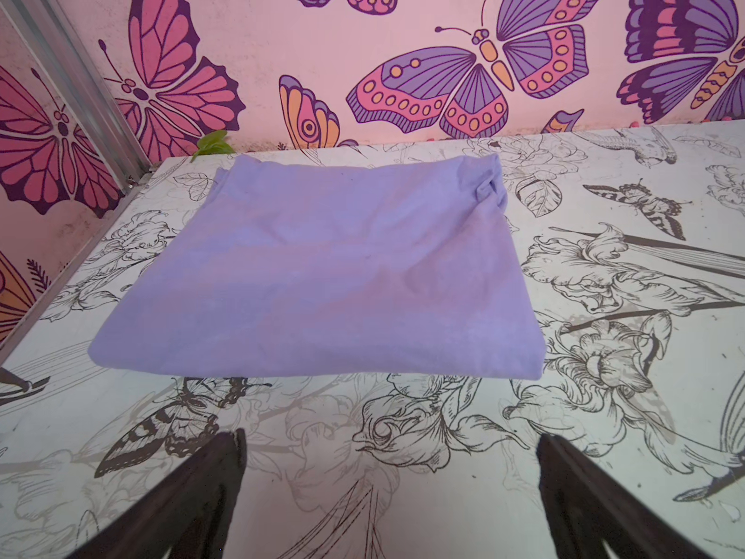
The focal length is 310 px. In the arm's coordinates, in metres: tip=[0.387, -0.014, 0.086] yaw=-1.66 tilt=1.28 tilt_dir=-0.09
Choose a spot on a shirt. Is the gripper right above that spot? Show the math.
Shirt: pixel (325, 276)
Spot straight below the gripper: (394, 514)
Offset right in the image ≈ -0.044 m
Offset up in the image ≈ 0.121 m
Image right, in the arm's axes = (cos(yaw), sin(yaw)) = (cos(-1.66), sin(-1.66)) = (-0.089, -0.996)
Image up, in the arm's axes = (-sin(yaw), cos(yaw)) = (0.996, -0.089)
Move = offset right × image right + offset up × image up = -0.044 × (-0.089, -0.996) + 0.121 × (0.996, -0.089) = (0.124, 0.033) m
Target = tip + move = (0.387, -0.014) + (0.124, 0.033) = (0.511, 0.019) m
Distance to move = √(0.124² + 0.033²) = 0.128 m
Lined up (within 0.02 m)? 0.128 ≥ 0.02, so no
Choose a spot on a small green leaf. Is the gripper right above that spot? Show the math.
Small green leaf: pixel (210, 142)
Spot straight below the gripper: (394, 514)
Offset right in the image ≈ -0.227 m
Offset up in the image ≈ 0.365 m
Image right, in the arm's axes = (cos(yaw), sin(yaw)) = (cos(-1.66), sin(-1.66)) = (-0.089, -0.996)
Image up, in the arm's axes = (-sin(yaw), cos(yaw)) = (0.996, -0.089)
Move = offset right × image right + offset up × image up = -0.227 × (-0.089, -0.996) + 0.365 × (0.996, -0.089) = (0.384, 0.194) m
Target = tip + move = (0.387, -0.014) + (0.384, 0.194) = (0.771, 0.180) m
Distance to move = √(0.384² + 0.194²) = 0.430 m
Lined up (within 0.02 m)? 0.430 ≥ 0.02, so no
